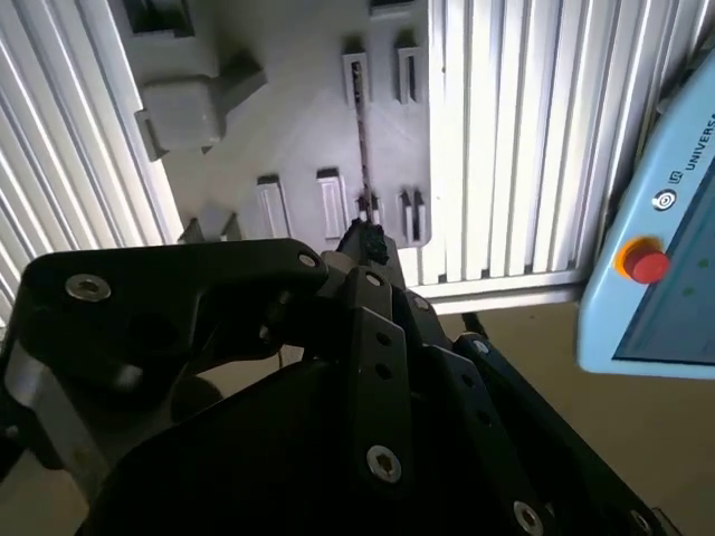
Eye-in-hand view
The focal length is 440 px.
Along the camera's viewing axis, pixel column 211, row 86 is nineteen centimetres out.
Measured from the camera, the red button at pixel column 647, row 265 is thirty-four centimetres away.
Of the two, pixel column 244, row 266 and the slatted table at pixel column 514, row 134, the one nearest the camera is pixel column 244, row 266.
For pixel column 533, row 21 versus pixel column 589, row 493, the deeper object is pixel column 533, row 21.
Relative to the camera, the grey holder plate at pixel column 292, row 112 sits at a depth of thirty-two centimetres.
Along the camera's viewing axis, pixel column 342, row 217 is thirty-six centimetres out.
From the lens, pixel column 288, row 113 is about thirty-two centimetres away.
